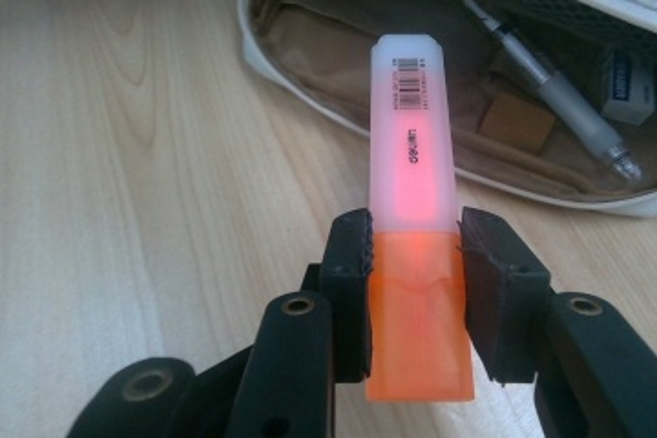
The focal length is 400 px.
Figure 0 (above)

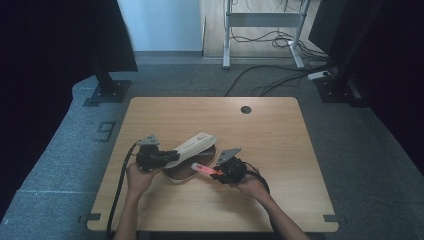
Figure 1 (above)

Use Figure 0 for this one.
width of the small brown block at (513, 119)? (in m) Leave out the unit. 0.026
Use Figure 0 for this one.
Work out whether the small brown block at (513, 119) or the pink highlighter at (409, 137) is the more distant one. small brown block
